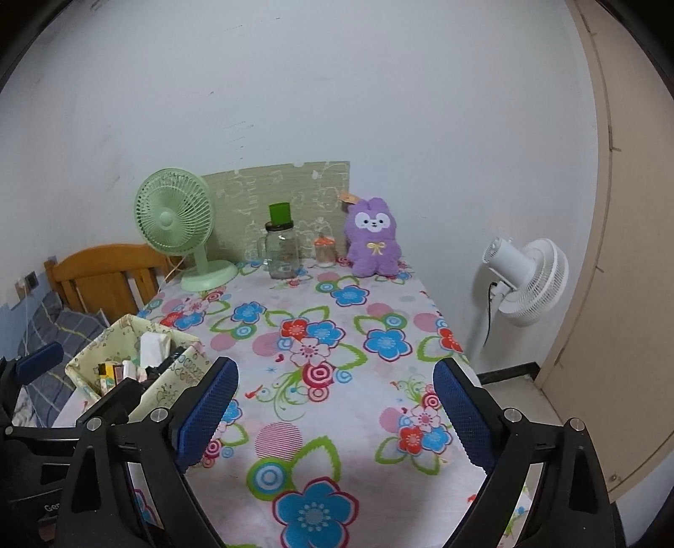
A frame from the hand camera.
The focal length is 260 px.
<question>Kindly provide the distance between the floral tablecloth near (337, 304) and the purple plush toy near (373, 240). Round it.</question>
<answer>about 0.20 m</answer>
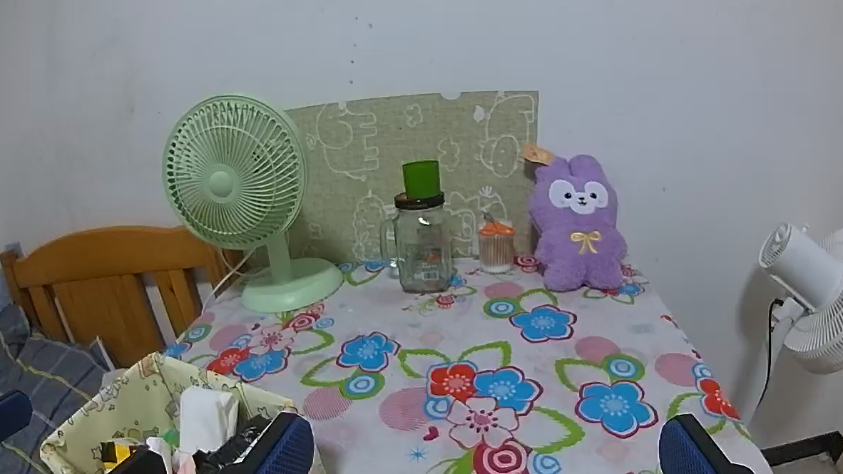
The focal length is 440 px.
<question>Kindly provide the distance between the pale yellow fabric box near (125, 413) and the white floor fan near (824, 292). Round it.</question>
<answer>about 0.96 m</answer>
